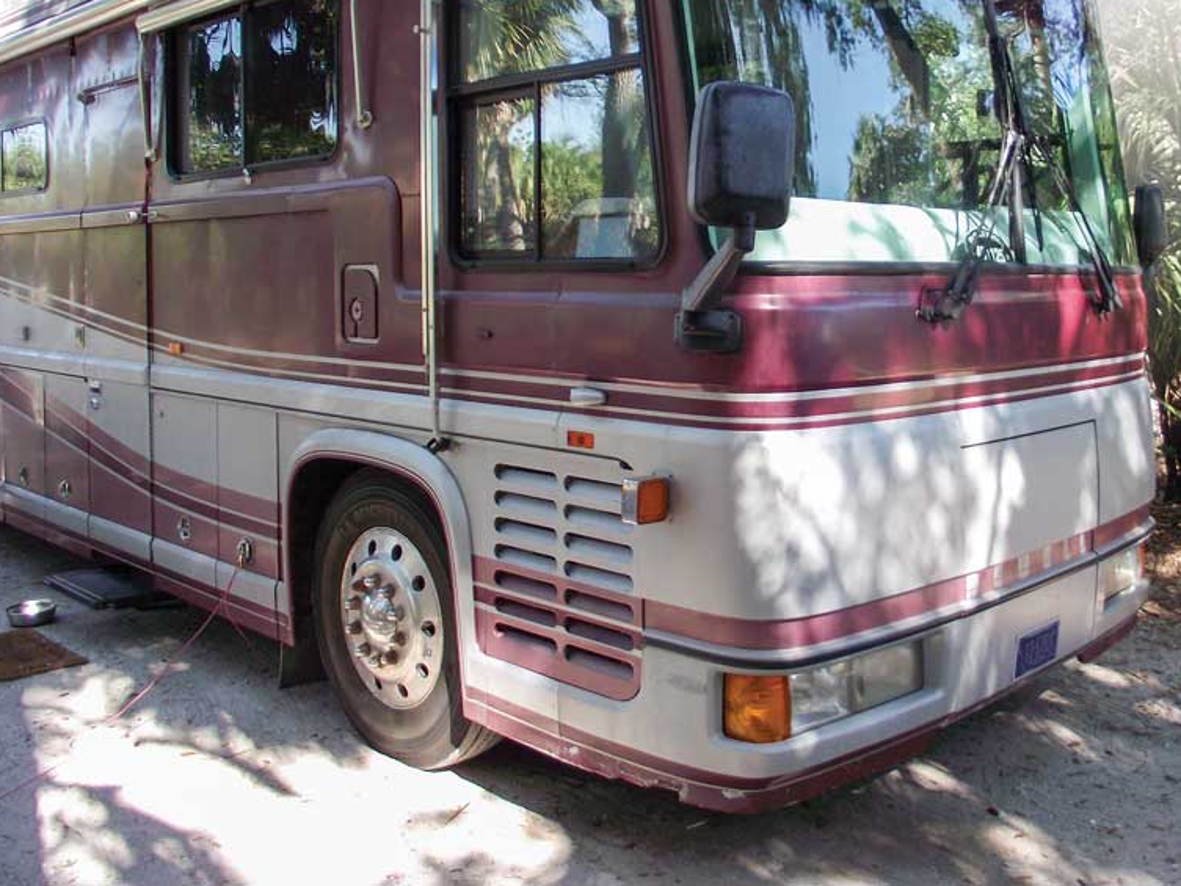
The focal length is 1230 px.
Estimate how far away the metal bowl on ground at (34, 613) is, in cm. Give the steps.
Opposite edges: (6, 614), (57, 609)
Actual size ≈ 24.2 cm
Size in pixels = √((57 - 6)² + (614 - 609)²) = 51 px
Distance = focal length · actual size / size in pixels = 1230 · 24.2 / 51 = 583.6 cm
